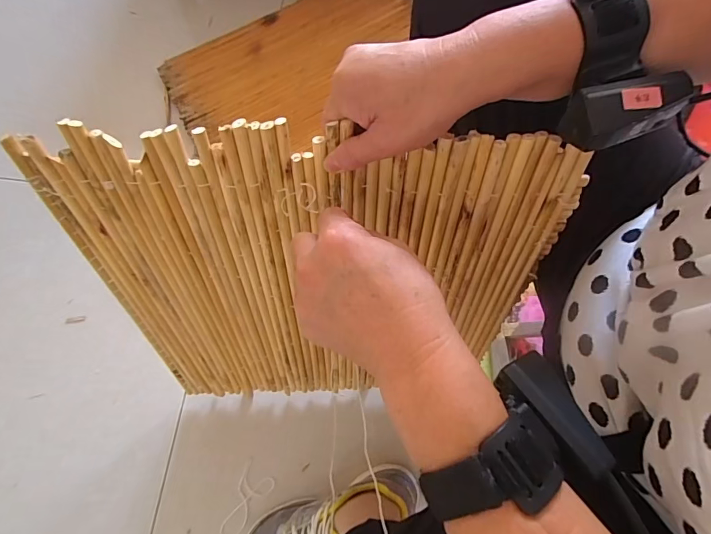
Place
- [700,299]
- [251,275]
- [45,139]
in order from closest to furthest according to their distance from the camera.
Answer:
[700,299] → [251,275] → [45,139]

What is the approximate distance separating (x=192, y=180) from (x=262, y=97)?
2.031 feet

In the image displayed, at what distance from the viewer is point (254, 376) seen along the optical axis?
62.4 cm

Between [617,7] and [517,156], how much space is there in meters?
0.101

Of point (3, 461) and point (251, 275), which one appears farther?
point (3, 461)

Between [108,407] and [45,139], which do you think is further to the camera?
[45,139]

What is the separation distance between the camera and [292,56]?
0.904 metres

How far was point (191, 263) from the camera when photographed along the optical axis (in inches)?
16.14

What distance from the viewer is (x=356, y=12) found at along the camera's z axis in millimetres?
943

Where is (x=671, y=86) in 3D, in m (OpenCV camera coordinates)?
(0.189, -0.108, 0.247)

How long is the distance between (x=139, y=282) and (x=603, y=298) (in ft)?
1.451

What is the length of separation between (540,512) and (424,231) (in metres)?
0.231

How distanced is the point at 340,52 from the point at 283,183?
2.337 ft

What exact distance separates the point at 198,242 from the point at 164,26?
88.6 centimetres

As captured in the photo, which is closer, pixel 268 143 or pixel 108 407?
pixel 268 143

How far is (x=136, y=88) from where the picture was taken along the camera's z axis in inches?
37.57

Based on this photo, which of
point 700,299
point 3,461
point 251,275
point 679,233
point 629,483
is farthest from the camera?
point 3,461

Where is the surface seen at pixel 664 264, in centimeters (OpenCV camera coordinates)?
(20.4, -0.1, 27.4)

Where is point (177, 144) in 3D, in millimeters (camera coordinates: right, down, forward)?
(-132, -90, 304)

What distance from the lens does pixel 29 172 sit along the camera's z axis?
1.059ft

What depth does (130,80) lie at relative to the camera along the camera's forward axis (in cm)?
94.5

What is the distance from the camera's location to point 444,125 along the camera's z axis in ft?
0.864

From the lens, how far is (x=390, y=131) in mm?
263
